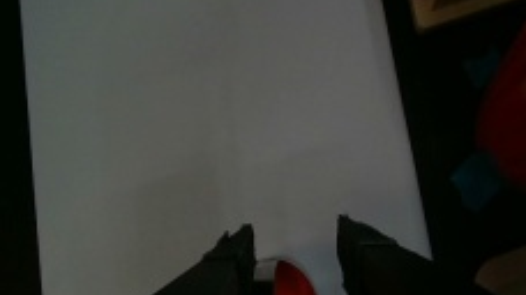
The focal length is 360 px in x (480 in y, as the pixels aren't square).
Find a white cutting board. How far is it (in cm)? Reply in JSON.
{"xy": [194, 74], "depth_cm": 25.5}
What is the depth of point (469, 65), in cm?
23.5
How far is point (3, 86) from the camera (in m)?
0.27
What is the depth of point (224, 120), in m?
0.25
